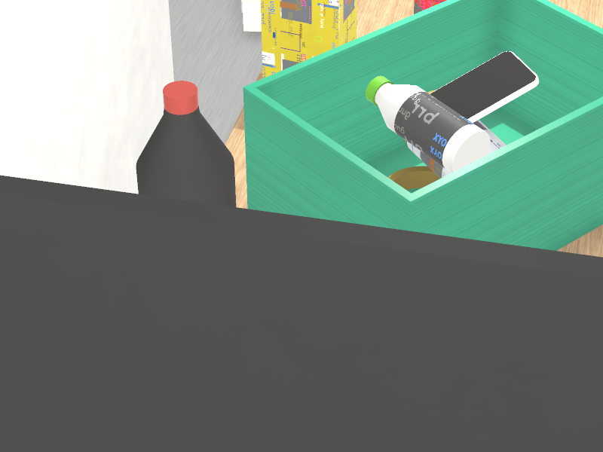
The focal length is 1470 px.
The z-distance from the camera to the point at x=534, y=187 is 4.9 feet.
The z-distance from the camera to the point at x=301, y=154 is 4.9 feet.
The z-distance from the camera to the bottle at x=428, y=123 is 4.9 feet.
The z-distance from the camera to the point at x=512, y=46 is 5.7 feet.
The z-distance from the camera to the point at x=548, y=39 is 5.5 feet.
